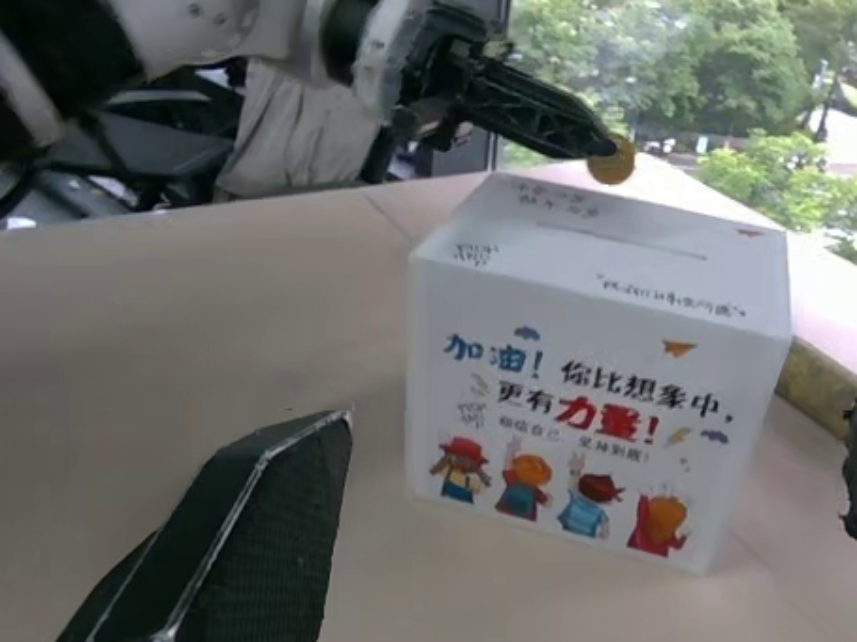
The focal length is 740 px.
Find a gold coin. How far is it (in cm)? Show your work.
Pixel: (614, 168)
Endpoints: (595, 180), (633, 145)
Span in pixels = √((633 - 595)² + (180 - 145)²) = 52 px
Actual span ≈ 2.6 cm
Depth = focal length · actual span / span in pixels = 740 · 2.6 / 52 = 37.0 cm
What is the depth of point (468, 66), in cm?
34.9
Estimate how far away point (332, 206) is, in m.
0.678
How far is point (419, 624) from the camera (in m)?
0.325
